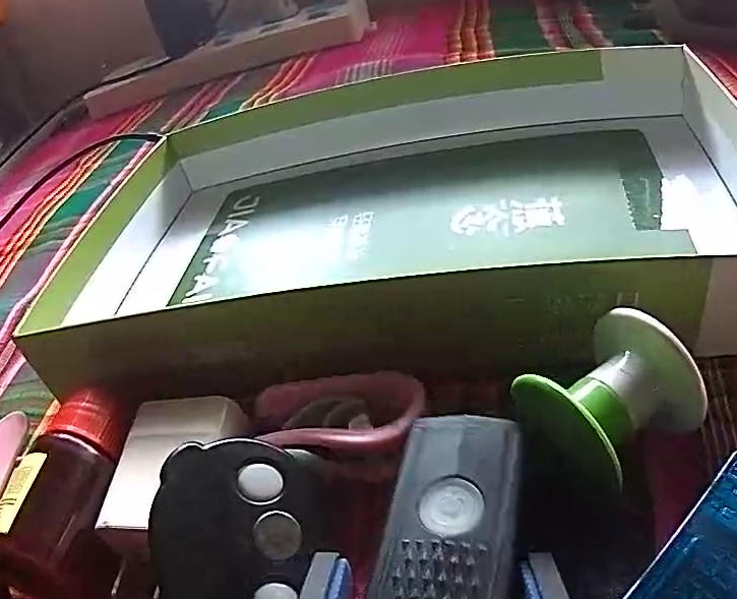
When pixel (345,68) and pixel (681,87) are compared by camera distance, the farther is pixel (345,68).
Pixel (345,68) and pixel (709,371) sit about 312 mm from each other.
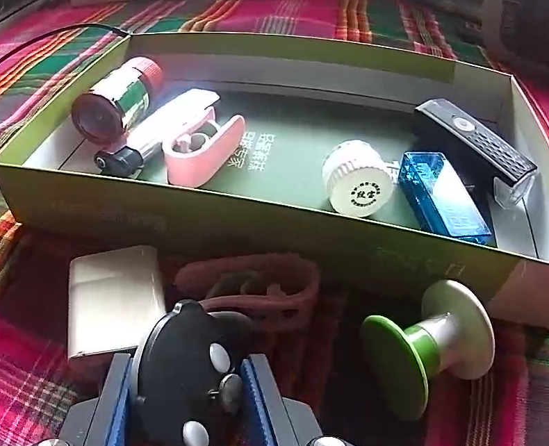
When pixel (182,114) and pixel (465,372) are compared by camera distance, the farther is pixel (182,114).
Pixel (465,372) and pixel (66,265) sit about 154 mm from each other.
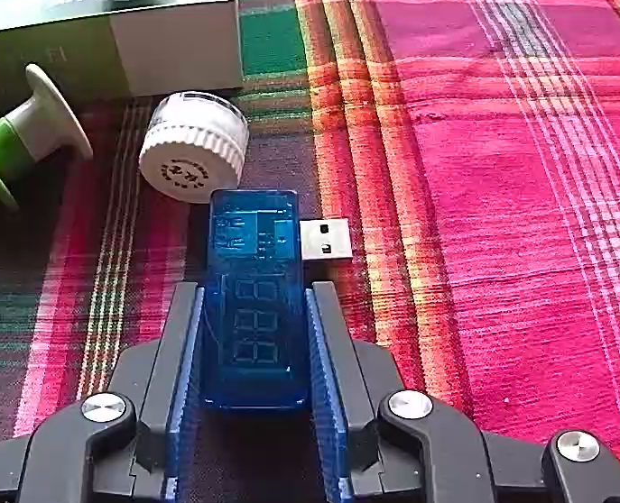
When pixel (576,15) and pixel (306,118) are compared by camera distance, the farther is pixel (576,15).
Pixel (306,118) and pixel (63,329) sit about 95 mm from each other.
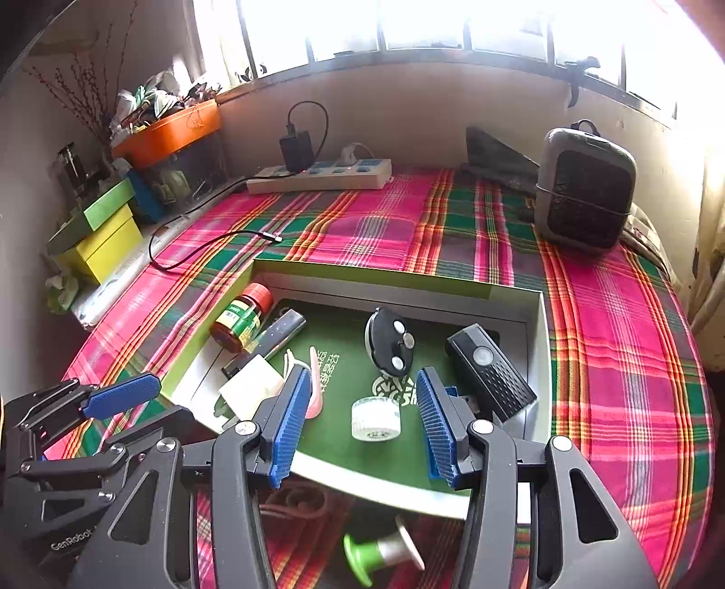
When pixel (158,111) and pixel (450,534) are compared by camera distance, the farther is pixel (158,111).
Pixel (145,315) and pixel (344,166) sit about 366 mm from each other.
